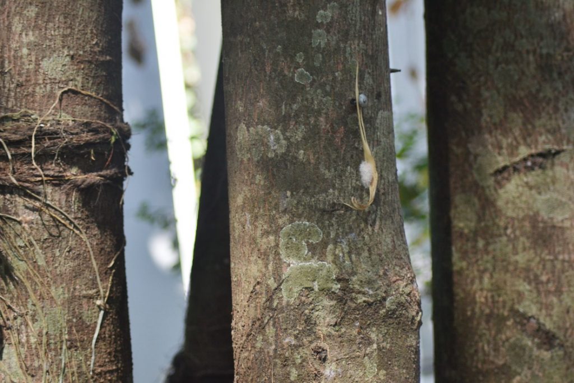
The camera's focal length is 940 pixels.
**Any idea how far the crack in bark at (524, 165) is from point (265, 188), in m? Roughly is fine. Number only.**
0.32

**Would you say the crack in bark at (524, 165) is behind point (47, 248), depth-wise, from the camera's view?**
yes

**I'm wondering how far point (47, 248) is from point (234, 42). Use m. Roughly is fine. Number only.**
0.21

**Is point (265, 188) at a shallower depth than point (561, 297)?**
yes

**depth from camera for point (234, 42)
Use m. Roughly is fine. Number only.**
0.68

